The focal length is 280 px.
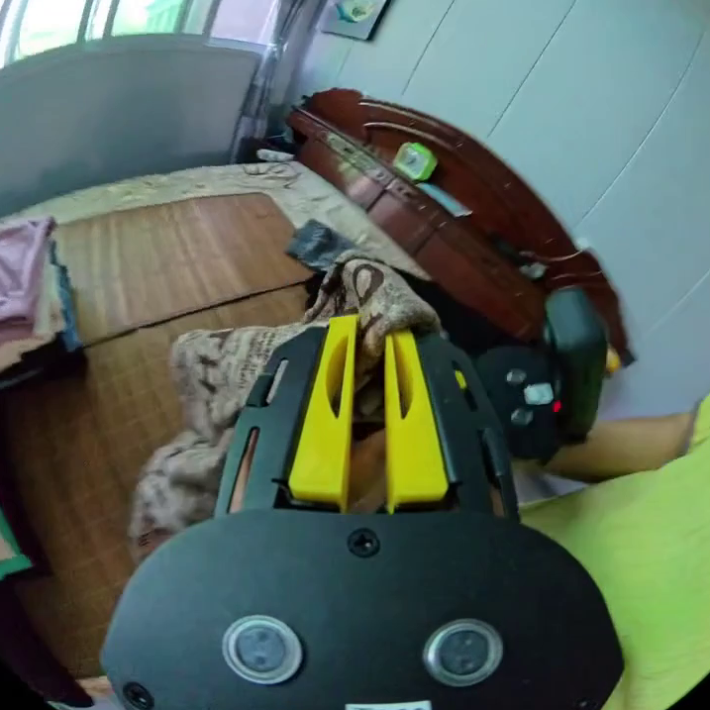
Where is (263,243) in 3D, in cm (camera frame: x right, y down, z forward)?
(-38.3, -45.6, 106.3)

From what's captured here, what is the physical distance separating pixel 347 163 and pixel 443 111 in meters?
0.617

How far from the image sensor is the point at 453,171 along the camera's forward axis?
3.743 feet

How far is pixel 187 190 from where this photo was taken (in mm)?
1070

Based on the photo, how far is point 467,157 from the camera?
1061 mm

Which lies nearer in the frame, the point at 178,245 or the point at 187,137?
the point at 178,245

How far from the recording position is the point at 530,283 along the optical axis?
3.342 feet

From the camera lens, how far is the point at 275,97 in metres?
1.562

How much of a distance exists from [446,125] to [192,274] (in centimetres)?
135.7

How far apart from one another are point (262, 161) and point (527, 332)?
73.44 inches

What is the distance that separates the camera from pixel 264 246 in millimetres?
1057

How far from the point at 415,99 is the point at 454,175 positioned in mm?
549

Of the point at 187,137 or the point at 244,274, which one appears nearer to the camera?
the point at 244,274

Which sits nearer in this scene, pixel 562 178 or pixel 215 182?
pixel 562 178

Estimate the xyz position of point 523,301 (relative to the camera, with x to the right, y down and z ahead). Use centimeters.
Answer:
(71.8, -21.5, 104.2)

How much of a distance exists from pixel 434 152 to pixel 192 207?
4.000 ft

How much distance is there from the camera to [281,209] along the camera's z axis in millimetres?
1246

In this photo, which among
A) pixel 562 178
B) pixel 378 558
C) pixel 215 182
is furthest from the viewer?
pixel 215 182

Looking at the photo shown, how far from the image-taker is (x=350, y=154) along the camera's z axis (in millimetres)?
1326

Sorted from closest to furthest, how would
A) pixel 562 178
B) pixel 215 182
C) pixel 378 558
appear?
1. pixel 378 558
2. pixel 562 178
3. pixel 215 182

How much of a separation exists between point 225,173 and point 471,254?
137.2 centimetres

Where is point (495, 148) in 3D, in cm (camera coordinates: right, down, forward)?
(67.2, -97.4, 98.9)

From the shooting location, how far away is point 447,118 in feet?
3.489
